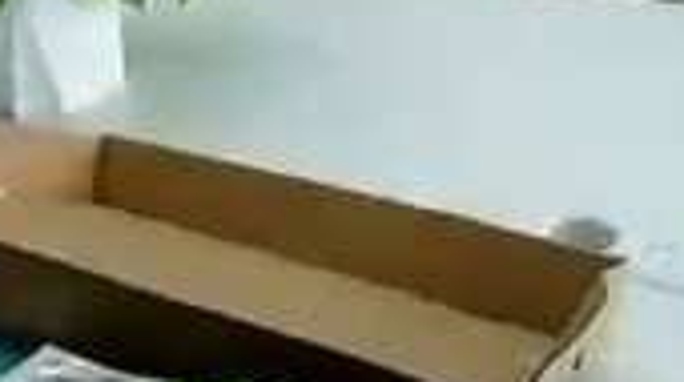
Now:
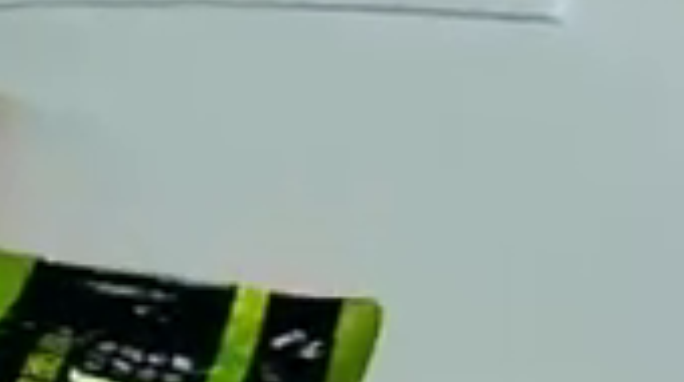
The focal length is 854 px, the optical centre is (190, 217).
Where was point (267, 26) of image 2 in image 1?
out of view
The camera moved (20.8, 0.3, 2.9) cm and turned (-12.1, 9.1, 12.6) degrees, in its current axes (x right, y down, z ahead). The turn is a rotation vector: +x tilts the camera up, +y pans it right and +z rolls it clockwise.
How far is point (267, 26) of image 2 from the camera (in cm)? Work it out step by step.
In image 1: out of view, so can't triangulate
Depth ≈ 33.4 cm
